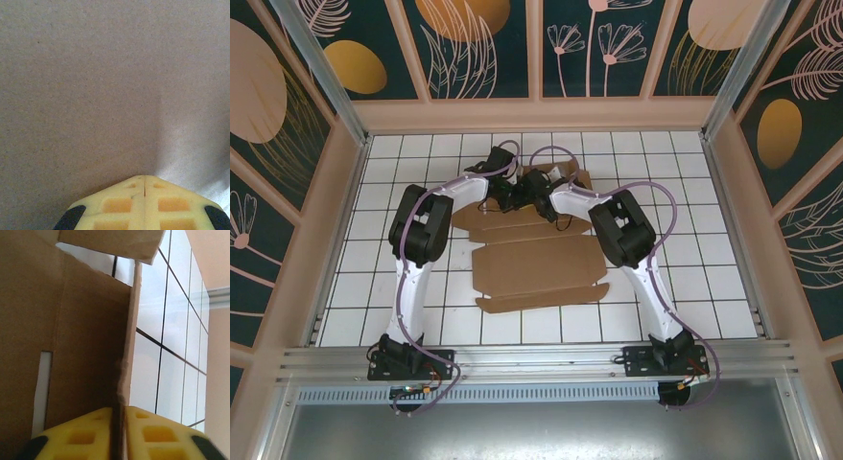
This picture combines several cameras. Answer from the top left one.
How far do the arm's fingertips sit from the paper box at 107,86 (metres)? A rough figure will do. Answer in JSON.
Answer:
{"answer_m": 0.05}
